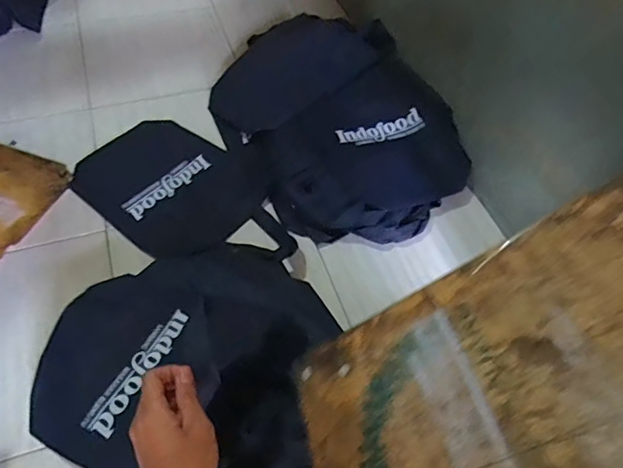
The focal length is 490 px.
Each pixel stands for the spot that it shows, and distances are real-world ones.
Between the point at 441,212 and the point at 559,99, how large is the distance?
320 millimetres

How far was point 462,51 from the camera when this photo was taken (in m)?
1.041

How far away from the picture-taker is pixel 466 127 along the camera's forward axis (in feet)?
3.666

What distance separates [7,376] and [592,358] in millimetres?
865

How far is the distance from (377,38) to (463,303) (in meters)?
0.945

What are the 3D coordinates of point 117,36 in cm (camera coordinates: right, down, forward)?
(-57.0, -58.0, 145.2)

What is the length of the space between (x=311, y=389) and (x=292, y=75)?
35.44 inches

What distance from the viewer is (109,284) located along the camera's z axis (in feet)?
2.919

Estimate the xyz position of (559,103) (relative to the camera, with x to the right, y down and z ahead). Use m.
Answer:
(0.440, -0.230, 0.868)

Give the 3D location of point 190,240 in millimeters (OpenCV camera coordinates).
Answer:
(-251, 14, 1027)

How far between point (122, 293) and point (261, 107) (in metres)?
0.578

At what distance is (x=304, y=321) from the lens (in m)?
0.763

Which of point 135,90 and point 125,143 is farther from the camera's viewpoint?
point 135,90

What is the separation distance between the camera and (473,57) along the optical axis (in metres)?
1.020

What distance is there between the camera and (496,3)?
906 mm

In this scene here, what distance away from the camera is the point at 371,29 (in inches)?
48.74

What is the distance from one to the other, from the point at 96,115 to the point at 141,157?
172mm

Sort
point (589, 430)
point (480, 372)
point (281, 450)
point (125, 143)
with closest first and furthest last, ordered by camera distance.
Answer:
point (589, 430)
point (480, 372)
point (281, 450)
point (125, 143)

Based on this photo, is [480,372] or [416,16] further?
[416,16]

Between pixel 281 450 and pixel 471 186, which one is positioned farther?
pixel 471 186

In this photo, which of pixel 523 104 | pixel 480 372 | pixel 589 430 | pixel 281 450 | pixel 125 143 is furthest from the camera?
pixel 125 143

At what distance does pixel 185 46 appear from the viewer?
1457mm

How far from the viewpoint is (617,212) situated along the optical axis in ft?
1.497
